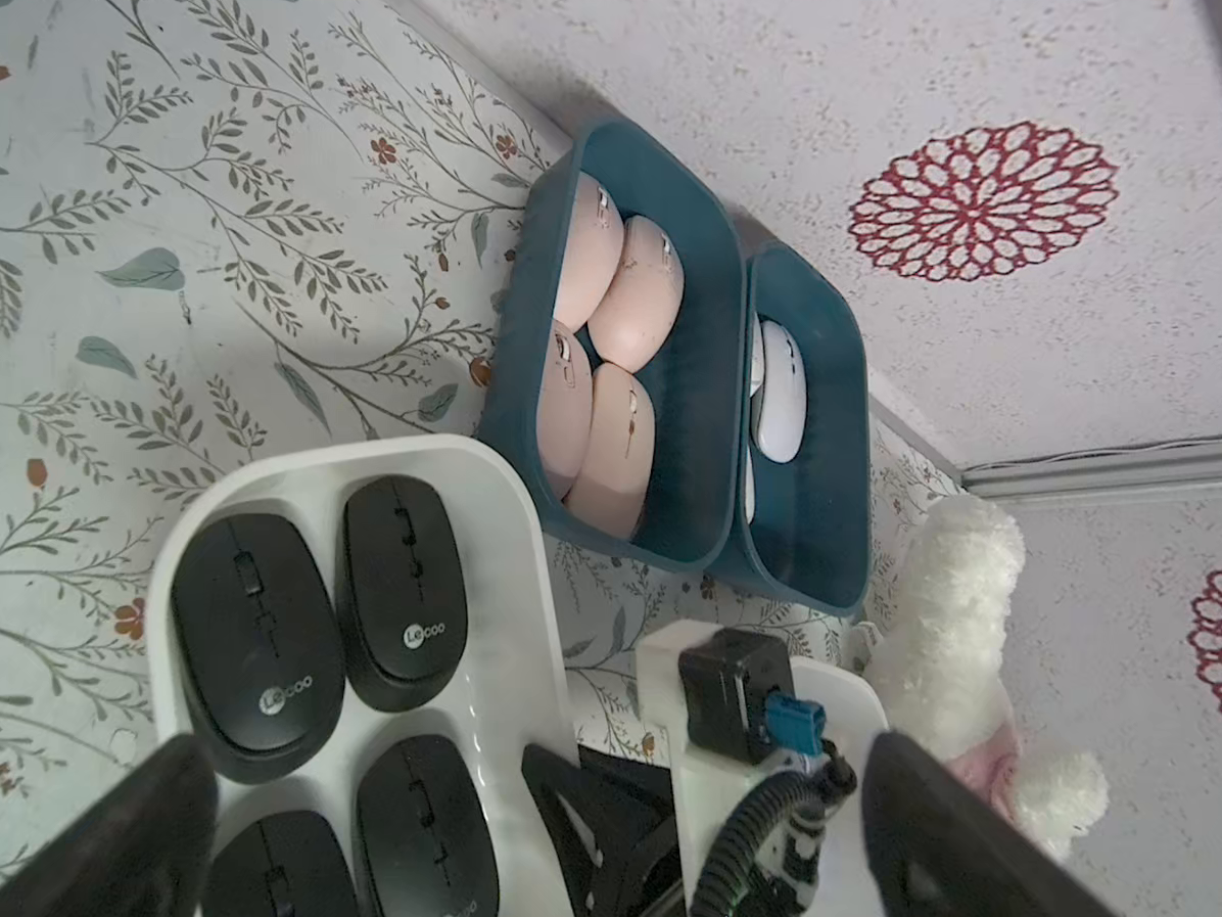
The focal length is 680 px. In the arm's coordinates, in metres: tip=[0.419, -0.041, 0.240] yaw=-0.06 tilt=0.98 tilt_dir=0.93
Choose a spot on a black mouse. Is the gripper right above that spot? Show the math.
Black mouse: at (423, 826)
Spot straight below the gripper: (191, 668)
Error right in the image: about 0.100 m
Error up in the image: about -0.064 m
Image right, in the arm's axes = (cos(yaw), sin(yaw)) = (cos(-0.06), sin(-0.06)) = (0.998, -0.060)
Image up, in the arm's axes = (-sin(yaw), cos(yaw)) = (0.060, 0.998)
Move = error right * image right + error up * image up = 0.100 * (0.998, -0.060) + (-0.064) * (0.060, 0.998) = (0.096, -0.070) m
Goal = tip + move = (0.419, -0.041) + (0.096, -0.070) = (0.515, -0.111) m
Length of the move = sqrt(0.096^2 + (-0.070)^2) = 0.119 m
Lined up (within 0.02 m)? 0.119 >= 0.02, so no
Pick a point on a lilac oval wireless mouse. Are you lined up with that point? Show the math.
Lilac oval wireless mouse: at (633, 319)
Spot straight below the gripper: (191, 668)
Error right in the image: about 0.240 m
Error up in the image: about 0.188 m
Image right, in the arm's axes = (cos(yaw), sin(yaw)) = (cos(-0.06), sin(-0.06)) = (0.998, -0.060)
Image up, in the arm's axes = (-sin(yaw), cos(yaw)) = (0.060, 0.998)
Move = error right * image right + error up * image up = 0.240 * (0.998, -0.060) + 0.188 * (0.060, 0.998) = (0.251, 0.173) m
Goal = tip + move = (0.419, -0.041) + (0.251, 0.173) = (0.670, 0.132) m
Length of the move = sqrt(0.251^2 + 0.173^2) = 0.305 m
Lined up (within 0.02 m)? 0.305 >= 0.02, so no
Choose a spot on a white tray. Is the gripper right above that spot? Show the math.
White tray: at (498, 711)
Spot straight below the gripper: (191, 668)
Error right in the image: about 0.146 m
Error up in the image: about -0.027 m
Image right, in the arm's axes = (cos(yaw), sin(yaw)) = (cos(-0.06), sin(-0.06)) = (0.998, -0.060)
Image up, in the arm's axes = (-sin(yaw), cos(yaw)) = (0.060, 0.998)
Move = error right * image right + error up * image up = 0.146 * (0.998, -0.060) + (-0.027) * (0.060, 0.998) = (0.144, -0.036) m
Goal = tip + move = (0.419, -0.041) + (0.144, -0.036) = (0.563, -0.077) m
Length of the move = sqrt(0.144^2 + (-0.036)^2) = 0.148 m
Lined up (within 0.02 m)? 0.148 >= 0.02, so no
